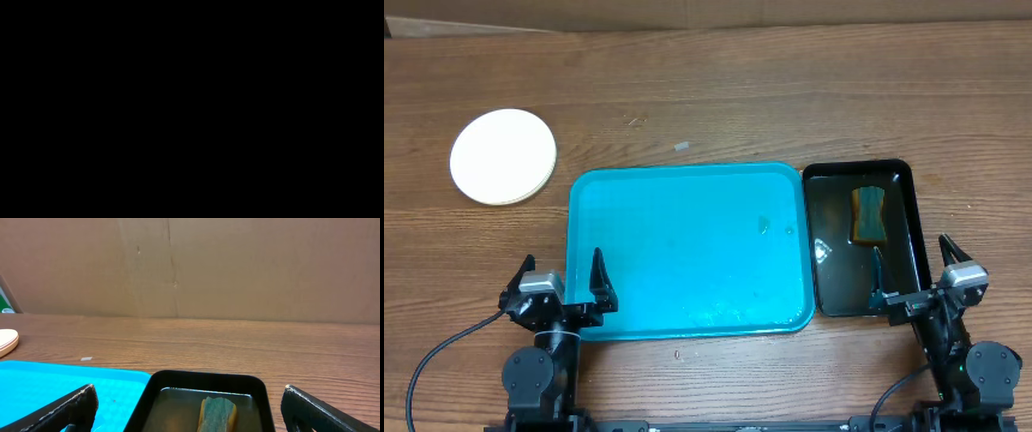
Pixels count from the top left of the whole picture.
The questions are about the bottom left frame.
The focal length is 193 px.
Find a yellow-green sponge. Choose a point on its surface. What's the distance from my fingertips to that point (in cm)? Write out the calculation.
Where the fingertips would meet: at (187, 395), depth ≈ 9.5 cm
Yellow-green sponge: at (218, 411), depth ≈ 26.4 cm
Forward = object depth - fingertip depth = 26.4 - 9.5 = 16.9 cm
Right of the fingertips ≈ 4.1 cm
Down from the fingertips ≈ 8.5 cm
Total distance = √(forward² + right² + down²) = √(16.9² + 4.1² + 8.5²) = 19.4 cm
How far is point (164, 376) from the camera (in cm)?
34.0
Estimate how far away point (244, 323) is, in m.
0.596
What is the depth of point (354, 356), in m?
0.412
